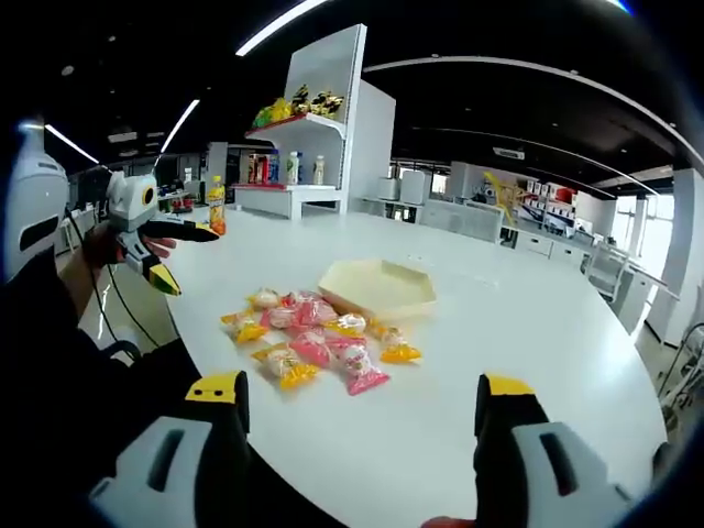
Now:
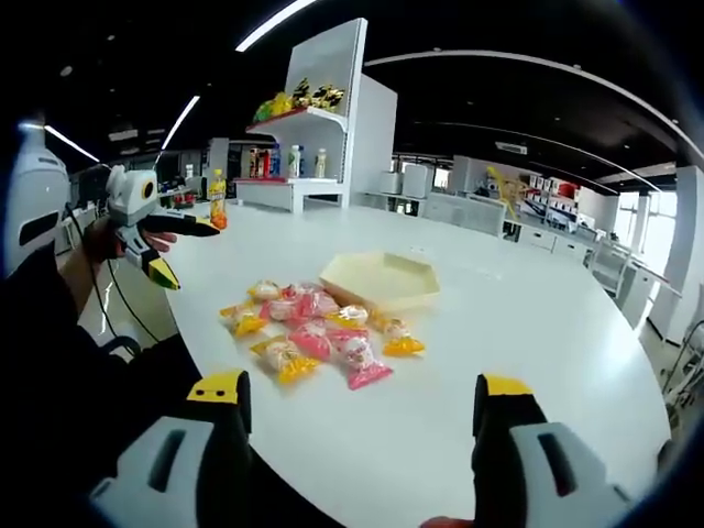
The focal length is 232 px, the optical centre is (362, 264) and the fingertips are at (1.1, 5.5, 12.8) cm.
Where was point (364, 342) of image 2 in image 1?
[362, 349]
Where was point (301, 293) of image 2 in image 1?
[301, 301]
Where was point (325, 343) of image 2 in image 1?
[324, 351]
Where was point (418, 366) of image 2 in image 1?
[415, 373]
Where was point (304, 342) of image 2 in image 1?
[304, 350]
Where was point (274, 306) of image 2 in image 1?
[274, 314]
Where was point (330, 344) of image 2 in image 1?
[329, 352]
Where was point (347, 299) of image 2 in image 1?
[345, 308]
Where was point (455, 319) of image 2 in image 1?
[452, 326]
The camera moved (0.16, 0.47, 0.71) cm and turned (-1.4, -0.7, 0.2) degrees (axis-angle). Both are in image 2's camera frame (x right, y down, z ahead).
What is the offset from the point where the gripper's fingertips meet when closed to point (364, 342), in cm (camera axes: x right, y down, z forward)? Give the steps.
Same point in image 1: (362, 349)
Lens distortion: small
With the camera's turn undone = (362, 349) rotated by (1.4, 0.7, -0.2) degrees = (365, 343)
Shift in x = 365 - 364 = 1 px, too small to triangulate
Depth: about 24.2 cm
Right of the camera: about 0.2 cm
Down from the camera: about 8.4 cm
Offset = (right, down, depth) - fingertips = (0.2, 8.4, 24.2) - (1.1, 5.5, 12.8) = (-0.9, 2.9, 11.4) cm
Would closing now pinch that exact spot? no
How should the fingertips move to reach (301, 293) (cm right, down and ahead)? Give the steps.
Same point in image 1: (301, 301)
Lens distortion: small
With the camera's turn undone = (301, 301) rotated by (1.4, 0.7, -0.2) degrees = (304, 295)
Shift in x = 304 - 301 = 3 px, too small to triangulate
Depth: about 33.8 cm
Right of the camera: about -9.1 cm
Down from the camera: about 4.3 cm
Offset = (right, down, depth) - fingertips = (-9.1, 4.3, 33.8) - (1.1, 5.5, 12.8) = (-10.2, -1.2, 21.0) cm
Would closing now pinch that exact spot? no
